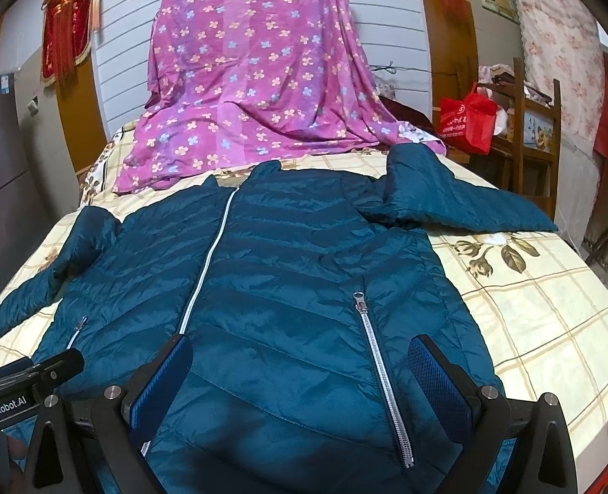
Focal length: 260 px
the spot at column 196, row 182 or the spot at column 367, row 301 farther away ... The spot at column 196, row 182.
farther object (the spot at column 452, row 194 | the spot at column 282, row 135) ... The spot at column 282, row 135.
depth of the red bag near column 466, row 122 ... 89.1 centimeters.
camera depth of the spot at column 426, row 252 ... 27.8 centimeters.
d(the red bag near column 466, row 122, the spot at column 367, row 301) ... 113.1 centimeters.
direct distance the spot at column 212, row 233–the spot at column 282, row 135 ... 78.4 centimeters.
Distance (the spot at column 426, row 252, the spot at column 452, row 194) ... 14.7 centimeters.
